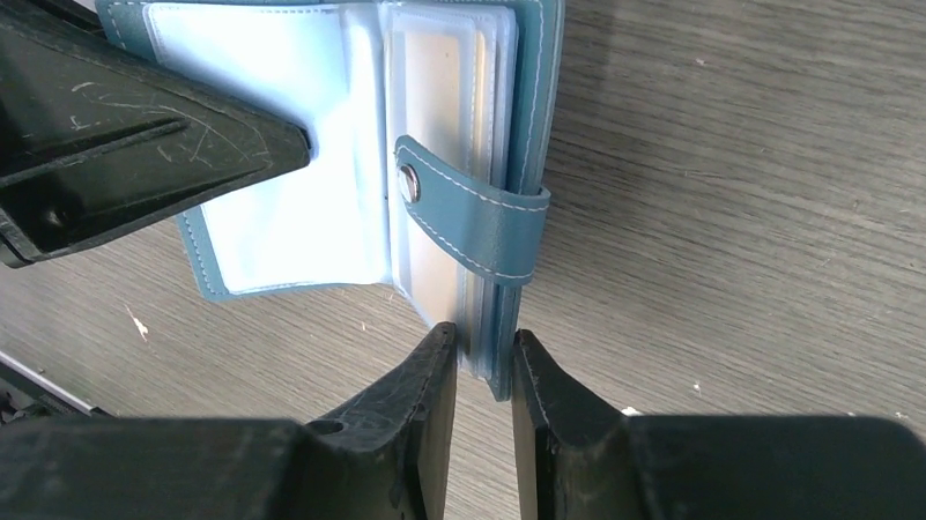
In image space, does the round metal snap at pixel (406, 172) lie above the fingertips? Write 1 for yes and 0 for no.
1
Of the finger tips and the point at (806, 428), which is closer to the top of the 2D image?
the finger tips
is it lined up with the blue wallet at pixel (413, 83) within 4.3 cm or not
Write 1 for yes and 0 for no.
0
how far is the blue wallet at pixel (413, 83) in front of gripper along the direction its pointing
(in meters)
0.05 m
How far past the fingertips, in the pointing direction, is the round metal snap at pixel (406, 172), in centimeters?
2 cm
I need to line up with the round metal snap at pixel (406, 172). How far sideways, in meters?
left by 0.02 m
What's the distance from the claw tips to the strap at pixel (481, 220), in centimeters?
5 cm
